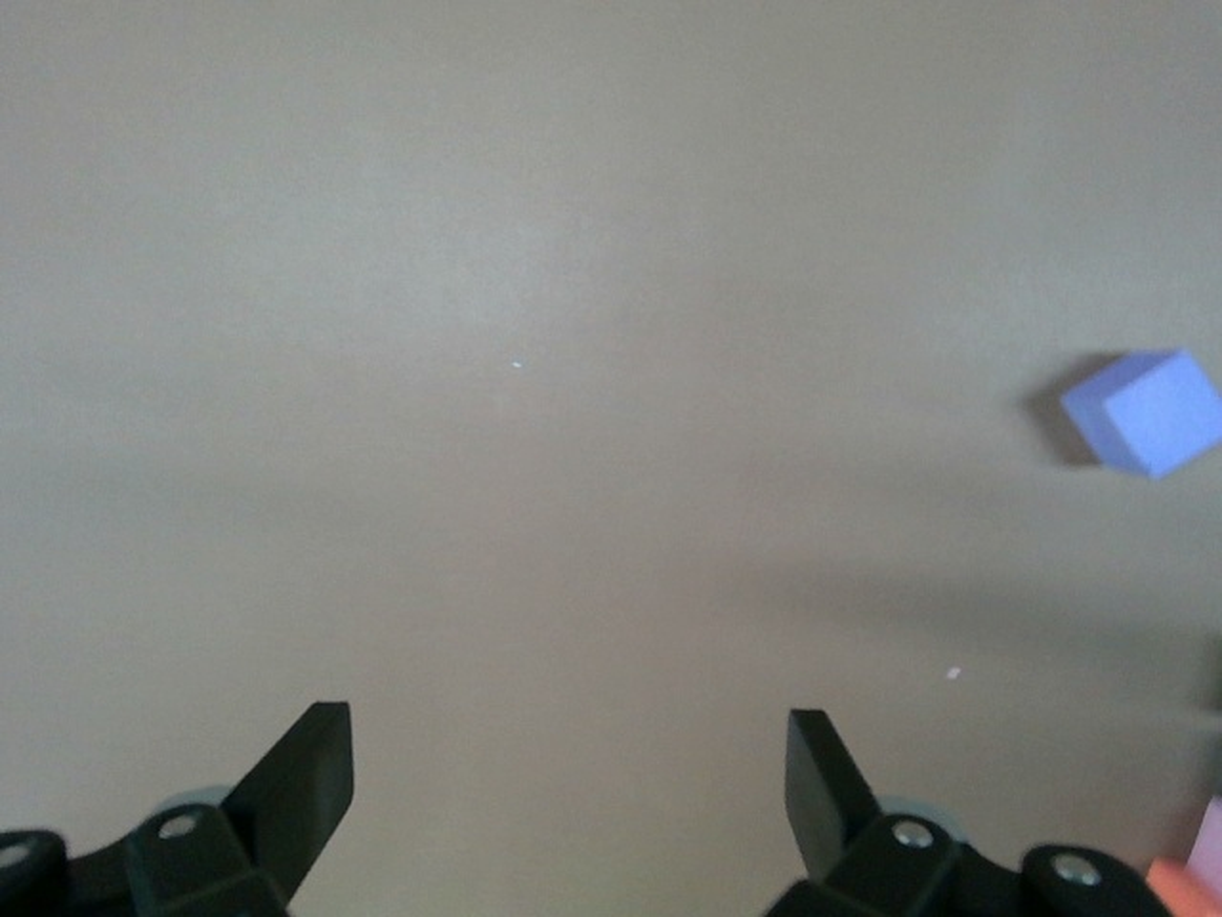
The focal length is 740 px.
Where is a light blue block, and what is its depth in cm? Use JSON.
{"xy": [1148, 411], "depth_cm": 47.1}
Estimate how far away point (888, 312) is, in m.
0.536
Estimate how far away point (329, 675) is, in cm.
62.2
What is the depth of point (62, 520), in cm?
62.5
